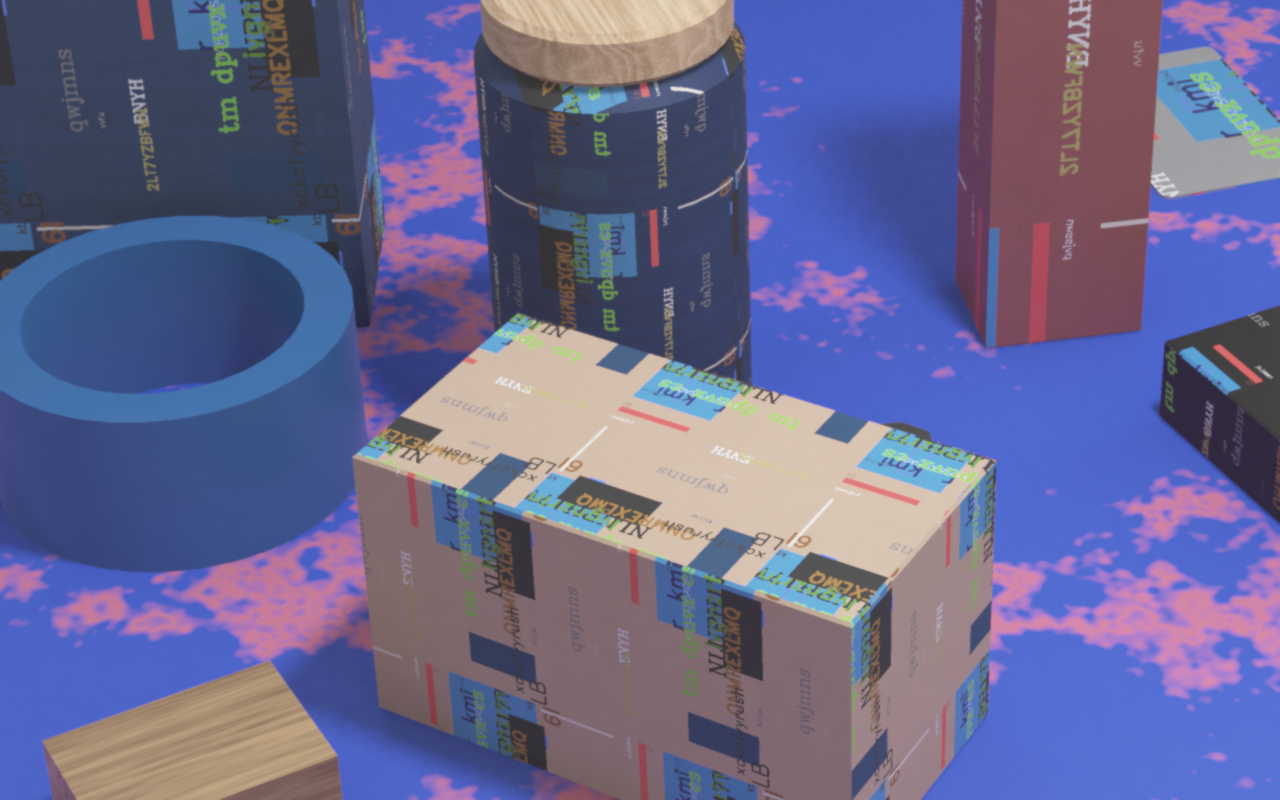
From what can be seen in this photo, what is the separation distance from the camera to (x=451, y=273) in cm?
93.6

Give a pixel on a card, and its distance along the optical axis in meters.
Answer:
(1209, 128), 0.990 meters

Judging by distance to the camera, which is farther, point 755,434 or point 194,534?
point 194,534

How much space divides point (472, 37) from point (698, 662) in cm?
41.2

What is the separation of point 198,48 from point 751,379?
0.584ft

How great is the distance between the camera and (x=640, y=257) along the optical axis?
0.803 meters

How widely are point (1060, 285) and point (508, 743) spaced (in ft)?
0.761

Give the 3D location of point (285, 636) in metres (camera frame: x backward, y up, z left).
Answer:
(-0.794, -0.060, 0.090)

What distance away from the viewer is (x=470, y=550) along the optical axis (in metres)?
0.721

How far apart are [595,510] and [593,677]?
4.2 cm

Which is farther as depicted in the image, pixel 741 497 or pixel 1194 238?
pixel 1194 238

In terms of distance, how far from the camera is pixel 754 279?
92.7 cm

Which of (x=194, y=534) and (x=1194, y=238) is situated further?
(x=1194, y=238)

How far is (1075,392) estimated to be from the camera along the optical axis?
0.872 meters

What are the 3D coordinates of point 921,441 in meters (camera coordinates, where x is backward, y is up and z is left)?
(-0.722, -0.010, -0.065)

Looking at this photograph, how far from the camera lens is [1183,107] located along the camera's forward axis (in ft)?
3.285

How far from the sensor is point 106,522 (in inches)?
31.95

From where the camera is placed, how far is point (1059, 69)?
843 mm
